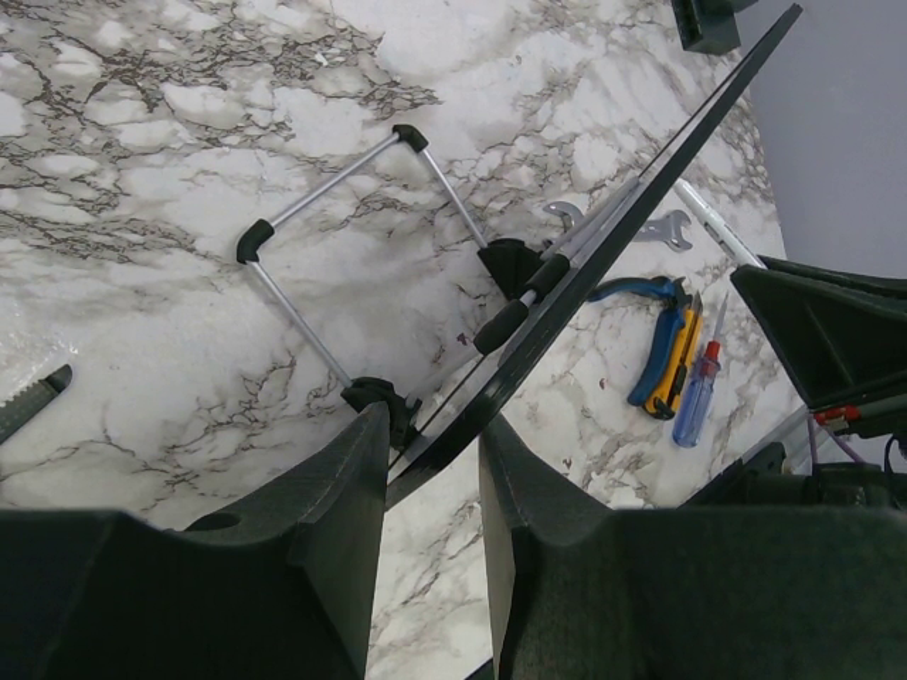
Q1. How far left or right should I steer the arm to line up with the white marker? Answer in centimetres. No need to be exact.
A1. right 14

Q2. is the screwdriver more right than the gripper fingers
Yes or no?
A2. Yes

Q3. how far ahead of the gripper tips is the screwdriver along its axis
Answer in centimetres. No need to be exact. Digits only.
A3. 21

Q4. Would the hand remain short of the white marker following a 26 centimetres forward move along its axis? Yes or no?
A4. No

